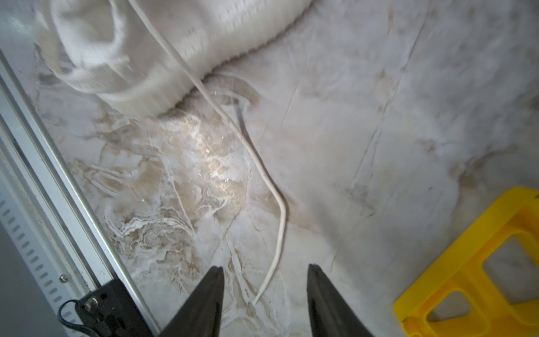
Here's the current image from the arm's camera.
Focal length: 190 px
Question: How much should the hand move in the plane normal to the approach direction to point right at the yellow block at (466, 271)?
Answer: Right: 15 cm, down: 4 cm.

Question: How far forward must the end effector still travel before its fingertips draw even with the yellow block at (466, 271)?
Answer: 3 cm.

